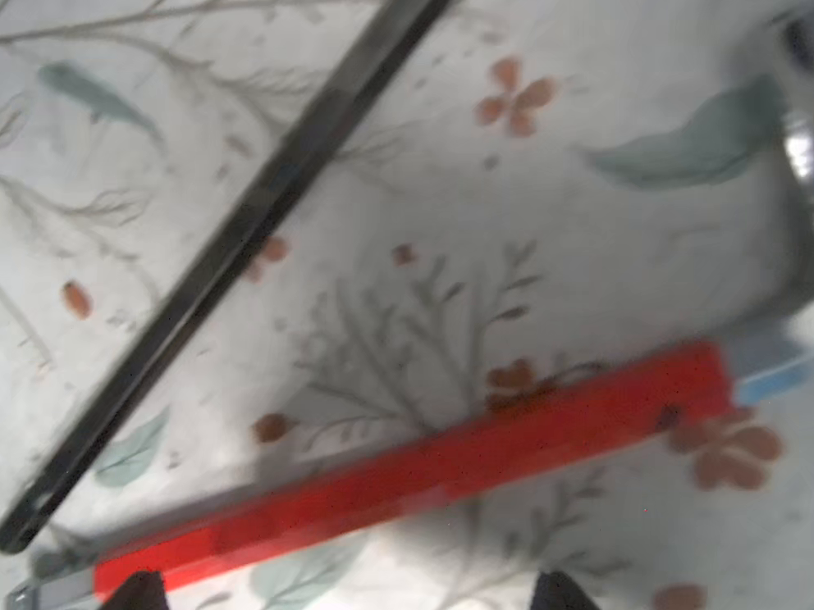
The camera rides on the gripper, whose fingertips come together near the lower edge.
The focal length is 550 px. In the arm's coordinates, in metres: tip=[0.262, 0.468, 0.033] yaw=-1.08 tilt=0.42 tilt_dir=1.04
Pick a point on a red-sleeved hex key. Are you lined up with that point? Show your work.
Red-sleeved hex key: at (411, 475)
Spot straight below the gripper: (367, 539)
Error right in the picture ≈ 0.009 m
Error up in the picture ≈ 0.015 m
Picture right, in the arm's axes = (cos(yaw), sin(yaw)) = (cos(-1.08), sin(-1.08)) = (0.471, -0.882)
Picture up, in the arm's axes = (-sin(yaw), cos(yaw)) = (0.882, 0.471)
Move = error right × picture right + error up × picture up = 0.009 × (0.471, -0.882) + 0.015 × (0.882, 0.471) = (0.017, -0.001) m
New position = tip + move = (0.262, 0.468) + (0.017, -0.001) = (0.279, 0.467) m
Distance to move = √(0.017² + (-0.001)²) = 0.017 m
Lined up (within 0.02 m)? 0.017 < 0.02, so yes
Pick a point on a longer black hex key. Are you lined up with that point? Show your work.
Longer black hex key: at (273, 192)
Spot straight below the gripper: (367, 539)
Error right in the picture ≈ -0.017 m
Error up in the picture ≈ 0.067 m
Picture right, in the arm's axes = (cos(yaw), sin(yaw)) = (cos(-1.08), sin(-1.08)) = (0.471, -0.882)
Picture up, in the arm's axes = (-sin(yaw), cos(yaw)) = (0.882, 0.471)
Move = error right × picture right + error up × picture up = -0.017 × (0.471, -0.882) + 0.067 × (0.882, 0.471) = (0.051, 0.047) m
New position = tip + move = (0.262, 0.468) + (0.051, 0.047) = (0.313, 0.515) m
Distance to move = √(0.051² + 0.047²) = 0.069 m
Lined up (within 0.02 m)? 0.069 ≥ 0.02, so no
